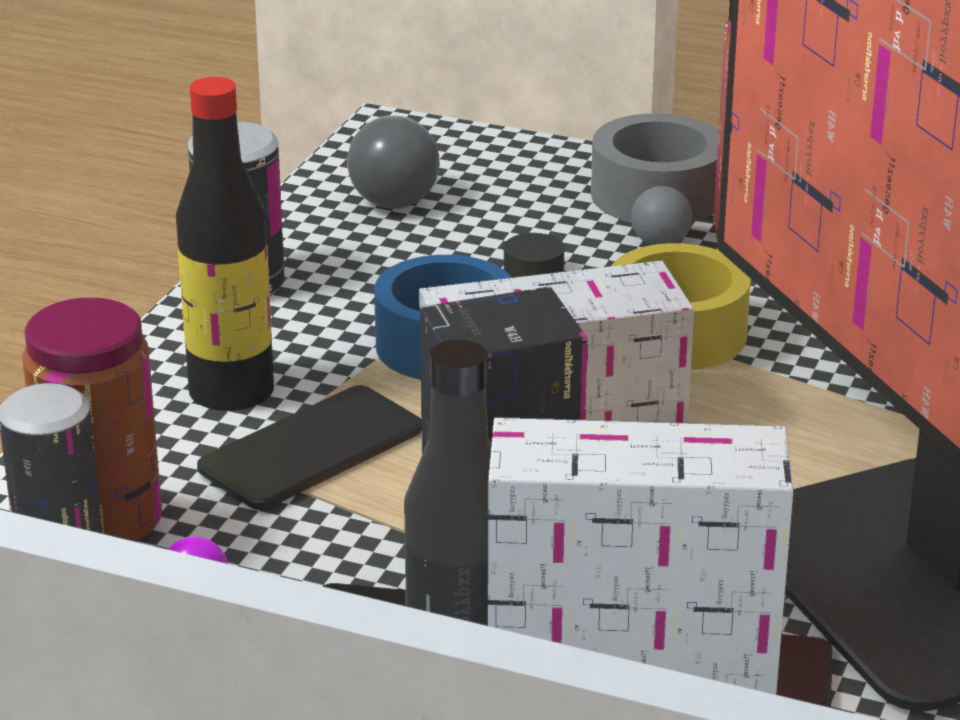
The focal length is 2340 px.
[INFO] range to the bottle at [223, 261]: 156 cm
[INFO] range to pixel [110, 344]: 140 cm
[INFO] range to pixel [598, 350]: 155 cm
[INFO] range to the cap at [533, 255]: 176 cm
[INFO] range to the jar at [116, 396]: 141 cm
